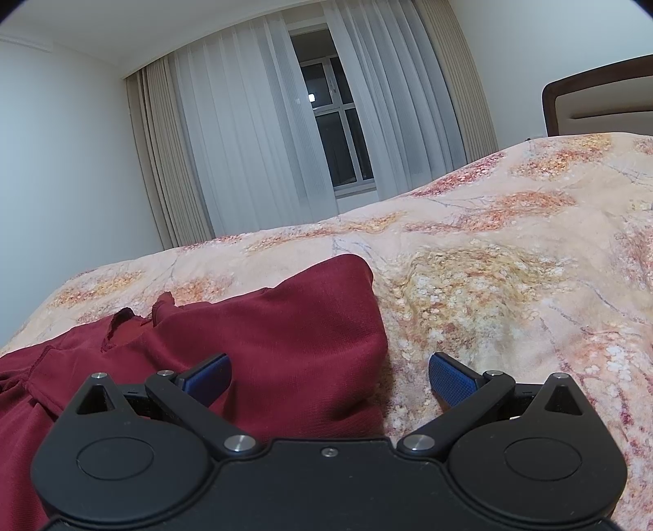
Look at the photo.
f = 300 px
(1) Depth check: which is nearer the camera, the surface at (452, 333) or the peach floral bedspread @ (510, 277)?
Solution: the surface at (452, 333)
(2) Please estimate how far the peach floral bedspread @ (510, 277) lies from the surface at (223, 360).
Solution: ~19.1 cm
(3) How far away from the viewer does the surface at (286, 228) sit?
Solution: ~58.7 cm
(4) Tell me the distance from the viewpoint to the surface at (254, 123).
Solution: ~230.6 cm
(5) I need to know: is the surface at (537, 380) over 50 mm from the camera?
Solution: yes
